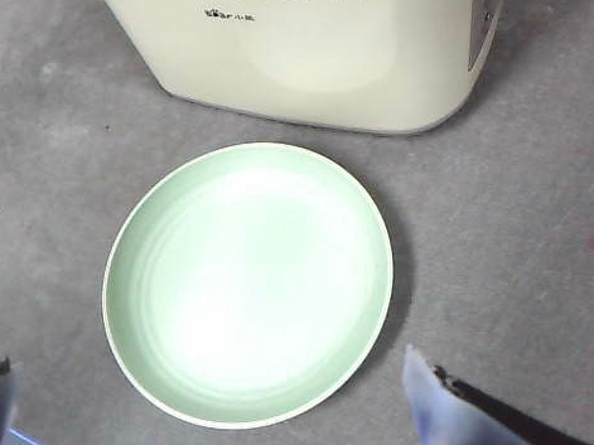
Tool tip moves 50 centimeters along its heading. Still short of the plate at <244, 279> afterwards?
Nope
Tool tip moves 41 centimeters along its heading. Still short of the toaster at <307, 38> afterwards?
Nope
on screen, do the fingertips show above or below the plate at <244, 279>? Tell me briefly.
The fingertips appear below the plate at <244, 279> in the image.
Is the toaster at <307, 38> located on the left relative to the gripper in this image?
Nope
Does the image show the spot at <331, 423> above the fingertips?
Nope.
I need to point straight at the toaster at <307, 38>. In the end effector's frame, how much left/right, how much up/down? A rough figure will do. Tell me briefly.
Go 5 centimeters right and 7 centimeters up.
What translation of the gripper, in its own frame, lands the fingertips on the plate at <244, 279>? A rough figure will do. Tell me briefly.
Shift 2 centimeters right, 8 centimeters down and 25 centimeters forward.
